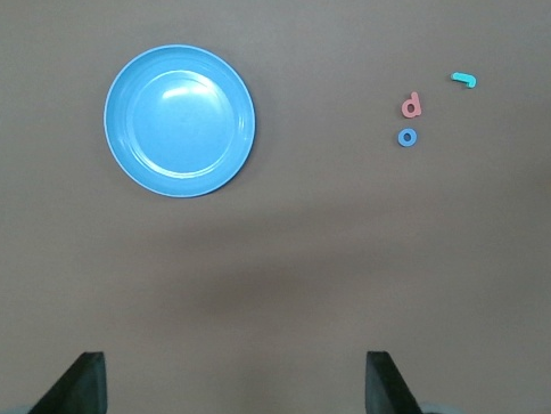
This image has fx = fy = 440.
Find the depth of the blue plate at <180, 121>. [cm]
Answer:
59.0 cm.
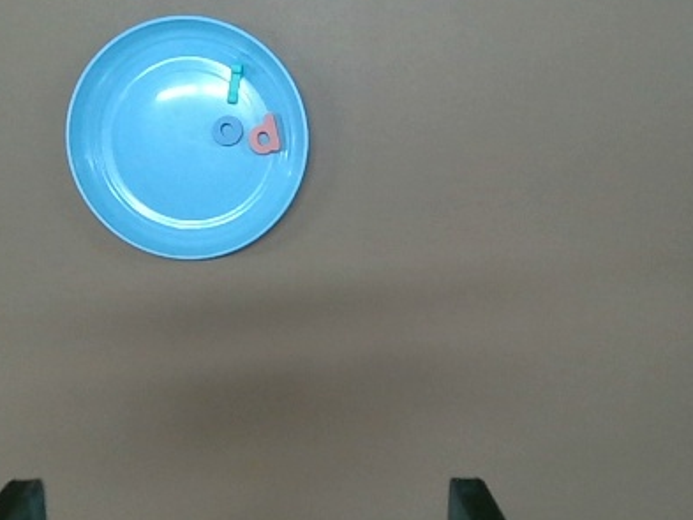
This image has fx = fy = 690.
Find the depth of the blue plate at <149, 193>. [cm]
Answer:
57.0 cm.
